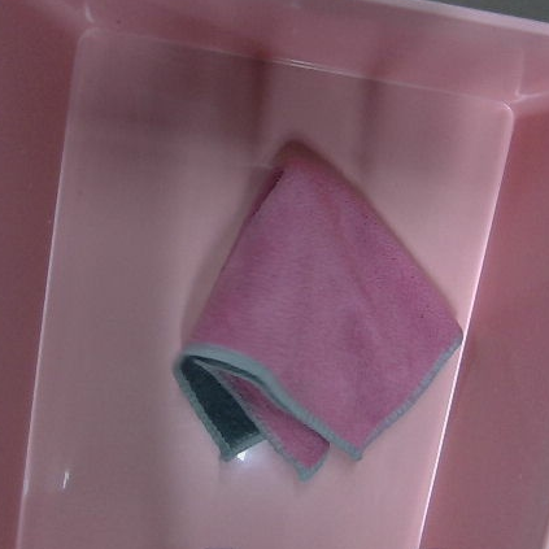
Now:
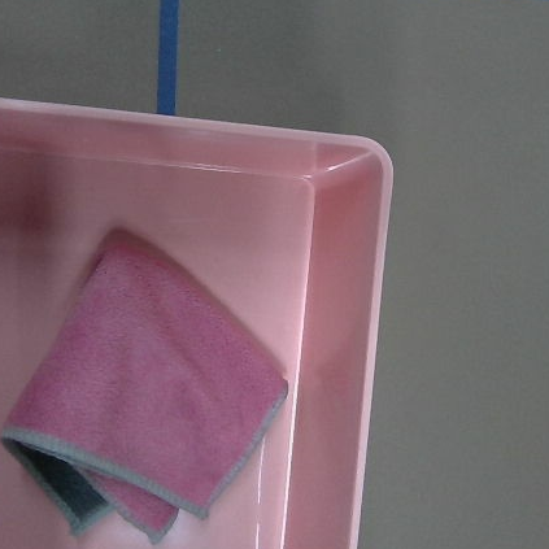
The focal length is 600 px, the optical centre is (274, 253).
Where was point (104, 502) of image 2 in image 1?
[255, 431]
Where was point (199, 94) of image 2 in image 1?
out of view
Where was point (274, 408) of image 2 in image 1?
[448, 352]
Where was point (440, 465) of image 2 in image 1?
out of view
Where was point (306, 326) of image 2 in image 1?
[486, 268]
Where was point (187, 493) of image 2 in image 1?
[345, 432]
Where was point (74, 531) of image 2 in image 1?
[224, 456]
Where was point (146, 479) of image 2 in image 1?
[306, 412]
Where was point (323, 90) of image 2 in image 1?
[536, 3]
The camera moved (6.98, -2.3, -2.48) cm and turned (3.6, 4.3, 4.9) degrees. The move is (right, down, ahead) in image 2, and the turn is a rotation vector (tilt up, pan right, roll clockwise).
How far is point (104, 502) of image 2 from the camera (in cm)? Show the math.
Match in image 1: (255, 431)
Lens distortion: small
Corrected for the turn = (255, 431) rotated by (-3.6, -4.3, -4.9) degrees = (226, 477)
Disparity in x = 226 - 104 = 122 px
Pixels from centre = 226 - 274 = -48 px
Depth = (focal length * move right - pixels from centre * move ahead) / disparity = (600 * 6.98 - (-48) * (-2.48)) / 122 = (4188 - 119.04) / 122 = 4068.96 / 122 = 33.4 cm
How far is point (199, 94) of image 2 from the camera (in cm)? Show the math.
Match in image 1: out of view, so can't triangulate
Depth by eye: about 33.4 cm
